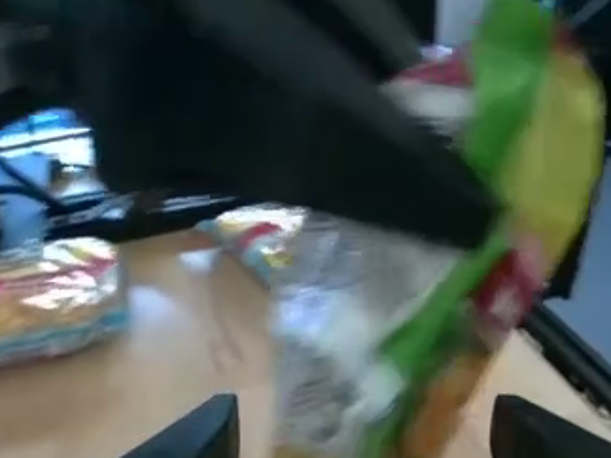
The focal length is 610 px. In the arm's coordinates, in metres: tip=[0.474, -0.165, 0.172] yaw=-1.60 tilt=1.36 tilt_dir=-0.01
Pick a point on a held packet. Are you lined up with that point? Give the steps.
Held packet: pixel (453, 324)
Spot straight below the gripper: (362, 417)
Offset right in the picture ≈ 0.016 m
Offset up in the picture ≈ 0.006 m
Picture right, in the arm's axes = (cos(yaw), sin(yaw)) = (cos(-1.60), sin(-1.60)) = (-0.029, -1.000)
Picture up, in the arm's axes = (-sin(yaw), cos(yaw)) = (1.000, -0.029)
Move = offset right × picture right + offset up × picture up = 0.016 × (-0.029, -1.000) + 0.006 × (1.000, -0.029) = (0.006, -0.016) m
New position = tip + move = (0.474, -0.165) + (0.006, -0.016) = (0.480, -0.181) m
Distance to move = √(0.006² + (-0.016)²) = 0.017 m
Lined up (within 0.02 m)? 0.017 < 0.02, so yes
